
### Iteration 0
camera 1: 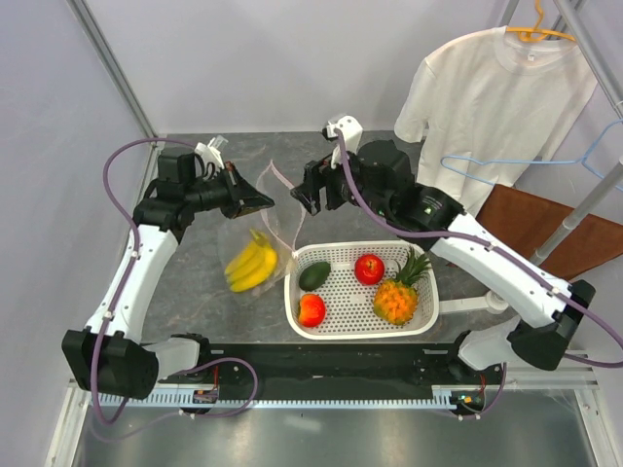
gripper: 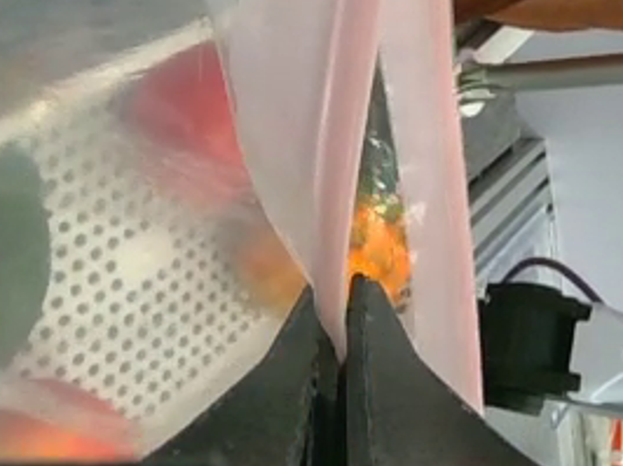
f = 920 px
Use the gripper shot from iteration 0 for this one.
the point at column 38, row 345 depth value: 40 centimetres

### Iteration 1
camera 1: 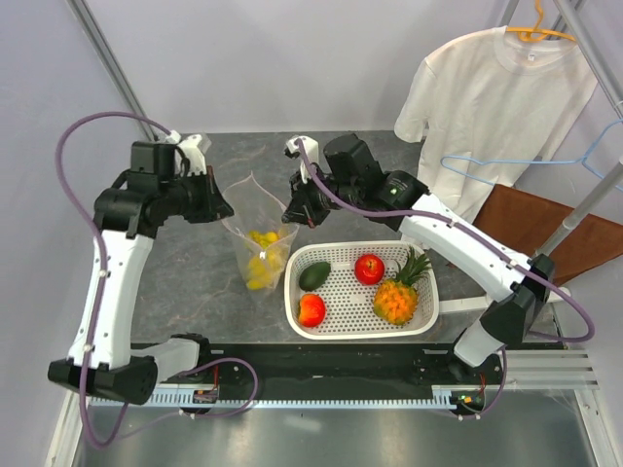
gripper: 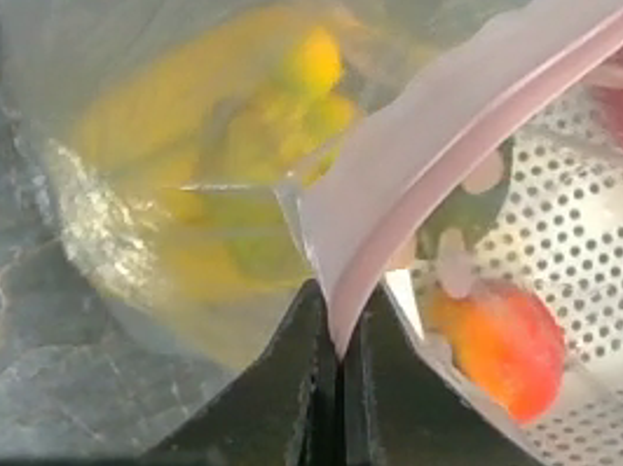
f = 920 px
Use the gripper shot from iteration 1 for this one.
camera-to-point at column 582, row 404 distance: 53 centimetres

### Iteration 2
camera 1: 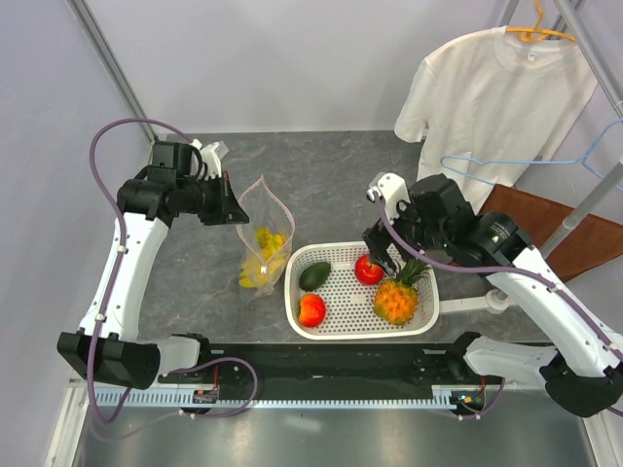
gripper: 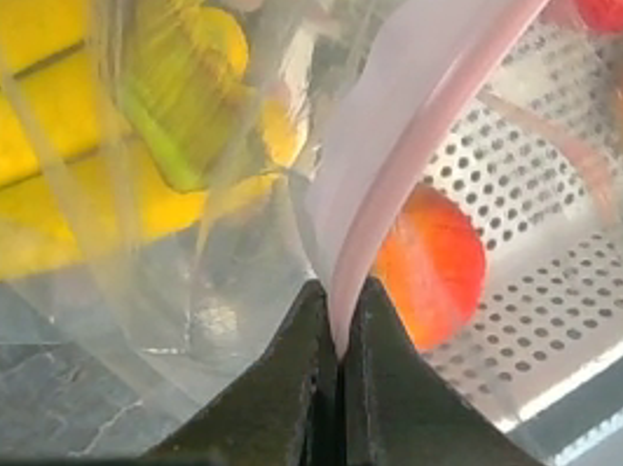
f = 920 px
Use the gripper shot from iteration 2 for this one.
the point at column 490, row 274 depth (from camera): 50 centimetres
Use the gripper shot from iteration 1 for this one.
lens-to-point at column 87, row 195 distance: 45 centimetres
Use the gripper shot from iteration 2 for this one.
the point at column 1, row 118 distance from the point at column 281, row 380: 27 centimetres
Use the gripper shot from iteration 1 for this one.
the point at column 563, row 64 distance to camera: 13 centimetres
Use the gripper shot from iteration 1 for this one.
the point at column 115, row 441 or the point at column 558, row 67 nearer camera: the point at column 558, row 67
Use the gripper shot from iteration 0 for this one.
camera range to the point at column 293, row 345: 11 centimetres
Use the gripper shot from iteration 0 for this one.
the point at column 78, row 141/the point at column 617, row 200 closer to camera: the point at column 78, row 141
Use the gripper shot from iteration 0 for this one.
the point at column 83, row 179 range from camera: 41 centimetres
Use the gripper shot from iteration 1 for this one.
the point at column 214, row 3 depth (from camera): 45 centimetres
